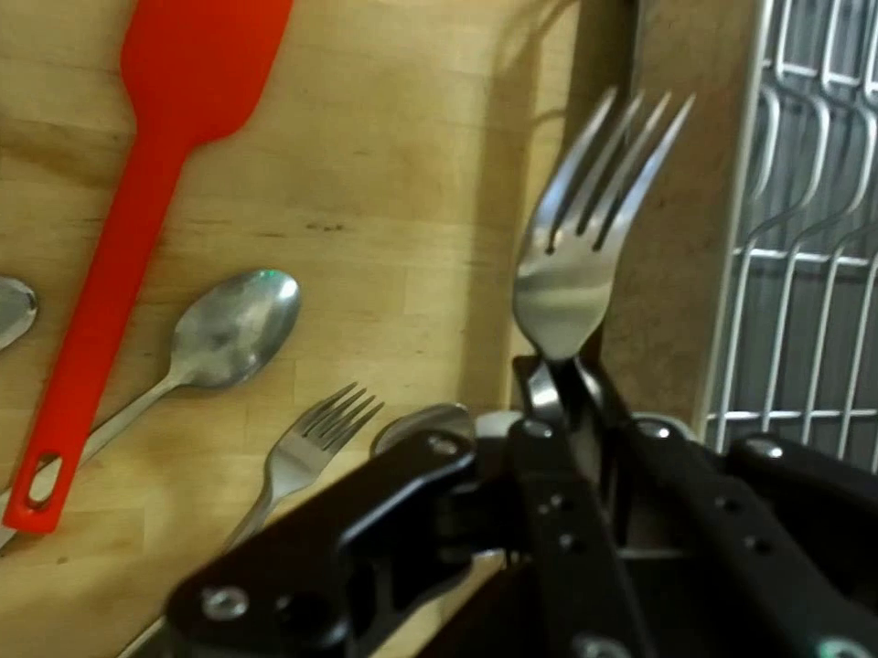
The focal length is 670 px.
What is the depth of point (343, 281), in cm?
32.0
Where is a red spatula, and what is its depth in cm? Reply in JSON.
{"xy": [200, 47], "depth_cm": 27.7}
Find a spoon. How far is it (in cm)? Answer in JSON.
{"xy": [232, 327], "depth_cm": 29.7}
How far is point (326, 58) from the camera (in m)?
0.30
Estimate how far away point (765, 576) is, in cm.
8.2
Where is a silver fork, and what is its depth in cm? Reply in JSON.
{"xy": [586, 208], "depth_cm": 16.1}
